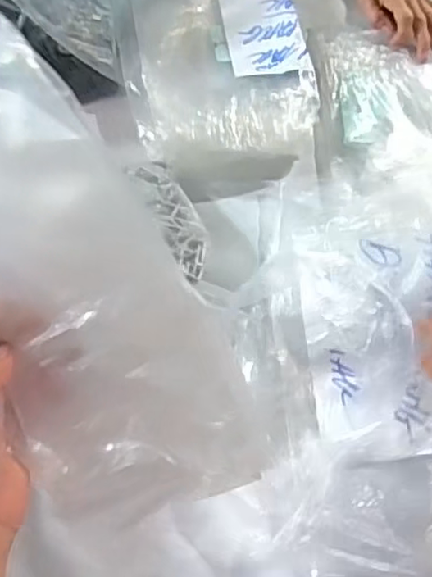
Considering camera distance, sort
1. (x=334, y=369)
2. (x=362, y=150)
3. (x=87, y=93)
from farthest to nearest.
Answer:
1. (x=87, y=93)
2. (x=362, y=150)
3. (x=334, y=369)

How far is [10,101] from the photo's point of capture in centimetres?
34.0

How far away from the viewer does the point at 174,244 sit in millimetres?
594

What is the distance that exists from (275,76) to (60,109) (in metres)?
0.406

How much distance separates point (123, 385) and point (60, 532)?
226 millimetres

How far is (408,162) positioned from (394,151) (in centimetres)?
2.2

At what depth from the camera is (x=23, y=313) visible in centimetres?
36.8

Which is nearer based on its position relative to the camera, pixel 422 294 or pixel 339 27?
pixel 422 294

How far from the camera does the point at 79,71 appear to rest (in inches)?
28.38

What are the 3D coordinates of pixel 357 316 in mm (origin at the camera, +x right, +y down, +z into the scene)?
(119, 24, 513)

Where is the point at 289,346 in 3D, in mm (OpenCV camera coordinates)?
(69, 54, 568)

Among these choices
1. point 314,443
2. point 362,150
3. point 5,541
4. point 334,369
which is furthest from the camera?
point 362,150

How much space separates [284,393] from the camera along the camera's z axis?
55.4 cm

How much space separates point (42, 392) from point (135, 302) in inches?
3.19

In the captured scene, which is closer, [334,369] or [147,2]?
[334,369]

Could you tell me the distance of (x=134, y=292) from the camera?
34.1 cm

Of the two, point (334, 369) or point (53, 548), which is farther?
point (334, 369)

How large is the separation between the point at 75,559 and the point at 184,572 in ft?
0.300

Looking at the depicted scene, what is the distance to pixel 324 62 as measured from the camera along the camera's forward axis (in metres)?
0.727

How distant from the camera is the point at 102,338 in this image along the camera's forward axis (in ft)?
1.179

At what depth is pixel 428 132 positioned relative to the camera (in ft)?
2.230

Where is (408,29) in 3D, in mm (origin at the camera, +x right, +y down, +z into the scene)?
(228, -305, 737)

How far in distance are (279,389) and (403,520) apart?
16.0cm
